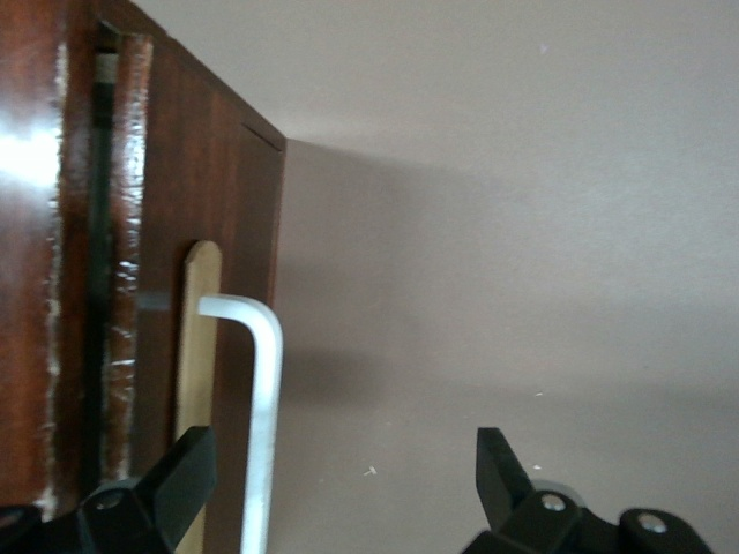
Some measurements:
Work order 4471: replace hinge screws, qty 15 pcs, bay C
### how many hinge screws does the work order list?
15 pcs

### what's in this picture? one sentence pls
A dark brown glossy wooden cabinet with a white curved bar on a light wood strip, next to a plain pale surface, with black gripper fingers at the bottom edge.

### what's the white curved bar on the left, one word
Handle

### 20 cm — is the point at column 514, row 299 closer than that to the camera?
No

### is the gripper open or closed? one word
Open

